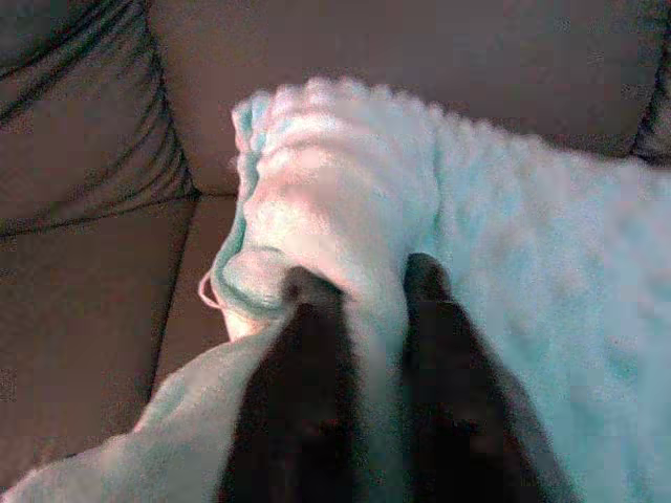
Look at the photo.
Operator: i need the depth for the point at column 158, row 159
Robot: 18.0 inches
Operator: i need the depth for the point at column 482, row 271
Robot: 4.5 inches
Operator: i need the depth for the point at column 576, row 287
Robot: 4.3 inches
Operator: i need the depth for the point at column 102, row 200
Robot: 17.9 inches
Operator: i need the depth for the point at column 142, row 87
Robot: 16.8 inches
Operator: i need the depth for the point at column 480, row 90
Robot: 15.8 inches
